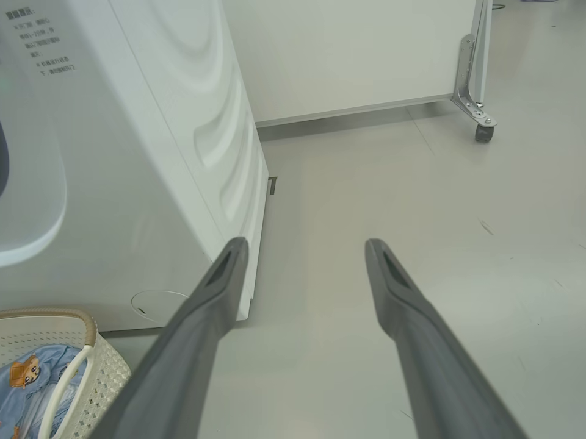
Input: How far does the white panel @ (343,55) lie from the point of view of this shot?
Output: around 0.798 metres
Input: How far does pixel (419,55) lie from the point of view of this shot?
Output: around 0.814 metres
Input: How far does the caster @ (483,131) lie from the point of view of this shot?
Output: around 0.806 metres
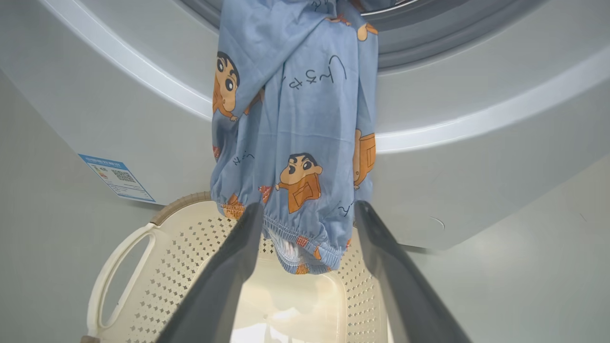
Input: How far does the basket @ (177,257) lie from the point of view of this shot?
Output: around 0.298 metres
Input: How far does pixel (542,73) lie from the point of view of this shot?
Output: around 0.170 metres
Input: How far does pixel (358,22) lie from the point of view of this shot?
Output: around 0.169 metres
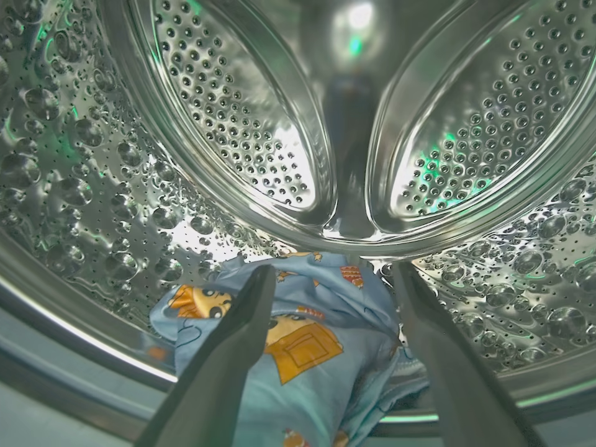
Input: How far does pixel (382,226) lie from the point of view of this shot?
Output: around 0.359 metres
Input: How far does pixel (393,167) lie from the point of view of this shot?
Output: around 0.315 metres
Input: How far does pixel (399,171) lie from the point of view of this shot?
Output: around 0.316 metres
